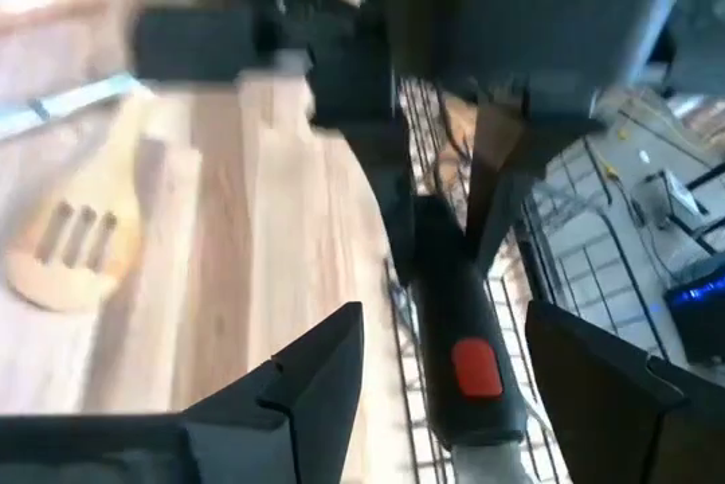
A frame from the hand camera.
Tell me whether the jaws would still fall short of the light wooden slotted spatula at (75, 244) once pushed 7.2 cm along their axis. Answer yes or no. Yes
Looking at the image, is the light wooden slotted spatula situated on the gripper's left or right? left
